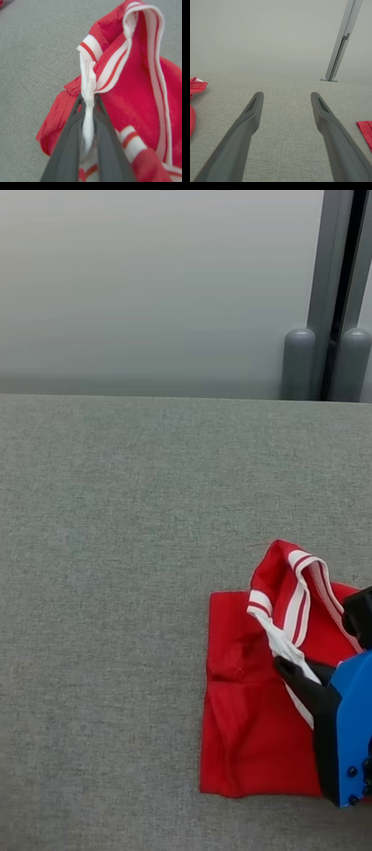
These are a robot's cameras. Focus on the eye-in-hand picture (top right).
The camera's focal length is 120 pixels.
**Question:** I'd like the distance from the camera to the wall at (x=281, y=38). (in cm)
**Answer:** I'd estimate 63.9 centimetres.

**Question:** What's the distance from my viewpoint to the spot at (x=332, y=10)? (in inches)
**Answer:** Close to 21.5 inches.

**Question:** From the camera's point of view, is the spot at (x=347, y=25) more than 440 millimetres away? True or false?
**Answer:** true

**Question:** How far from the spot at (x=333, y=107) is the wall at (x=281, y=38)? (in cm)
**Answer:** Approximately 47.9 centimetres.

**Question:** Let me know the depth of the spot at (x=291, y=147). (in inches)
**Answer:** The spot at (x=291, y=147) sits about 8.4 inches away.

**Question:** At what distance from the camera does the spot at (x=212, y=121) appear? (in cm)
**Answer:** Roughly 25.5 centimetres.

